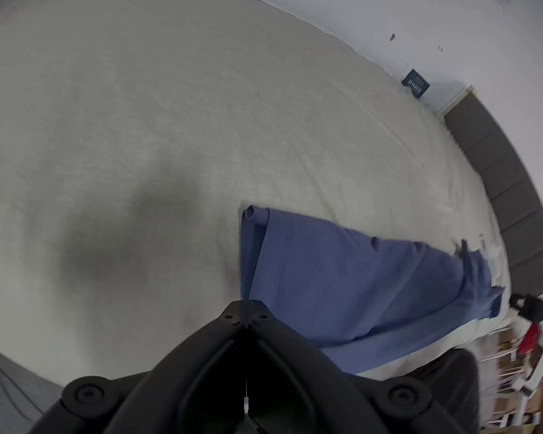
- the spot at pixel (x=312, y=12) range from camera: 73.2 cm.
- farther from camera (the spot at pixel (x=118, y=47) vs the spot at pixel (x=389, y=109)): The spot at pixel (x=389, y=109).
- the spot at pixel (x=389, y=109) → the spot at pixel (x=185, y=102) length: 62.8 cm.
- the spot at pixel (x=305, y=54) distance to camera: 42.5 cm.
- distance the spot at pixel (x=312, y=12) to the spot at pixel (x=342, y=273): 110.8 cm.
- sensor-to-spot at pixel (x=200, y=59) distance: 23.3 cm.
